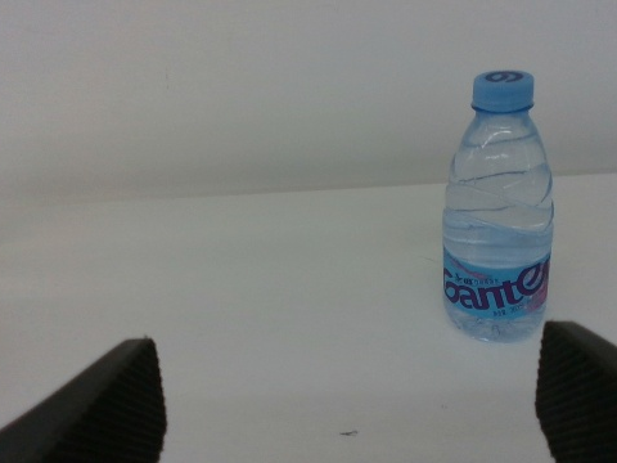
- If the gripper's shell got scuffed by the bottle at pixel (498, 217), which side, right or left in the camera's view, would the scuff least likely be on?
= left
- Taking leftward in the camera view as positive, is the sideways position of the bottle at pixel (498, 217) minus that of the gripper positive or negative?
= negative
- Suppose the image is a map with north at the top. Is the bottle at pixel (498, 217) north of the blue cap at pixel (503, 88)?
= no
